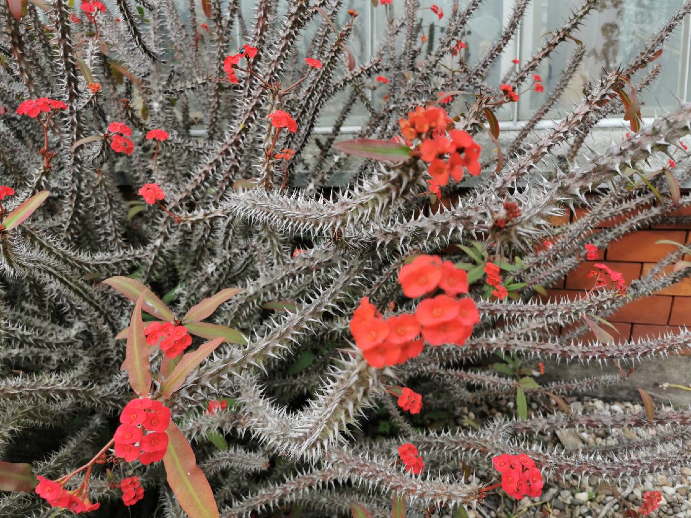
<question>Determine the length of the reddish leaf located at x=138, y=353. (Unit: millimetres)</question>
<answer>The true length of the reddish leaf located at x=138, y=353, not its pixel size, is 98 mm.</answer>
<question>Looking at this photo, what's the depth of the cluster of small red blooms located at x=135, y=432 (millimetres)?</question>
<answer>The range from the camera to the cluster of small red blooms located at x=135, y=432 is 537 mm.</answer>
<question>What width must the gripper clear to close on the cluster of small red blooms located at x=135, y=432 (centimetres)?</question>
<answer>The real width of the cluster of small red blooms located at x=135, y=432 is roughly 4.4 cm.</answer>
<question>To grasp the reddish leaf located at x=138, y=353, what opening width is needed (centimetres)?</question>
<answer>The real-world width of the reddish leaf located at x=138, y=353 is close to 2.2 cm.</answer>
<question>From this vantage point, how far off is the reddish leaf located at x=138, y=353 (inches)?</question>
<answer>From where the picture was taken, the reddish leaf located at x=138, y=353 is about 24.2 in away.</answer>
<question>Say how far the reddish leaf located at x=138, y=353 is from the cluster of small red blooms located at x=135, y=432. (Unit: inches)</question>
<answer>Measured in 3D, the distance from the reddish leaf located at x=138, y=353 to the cluster of small red blooms located at x=135, y=432 is 3.9 in.</answer>
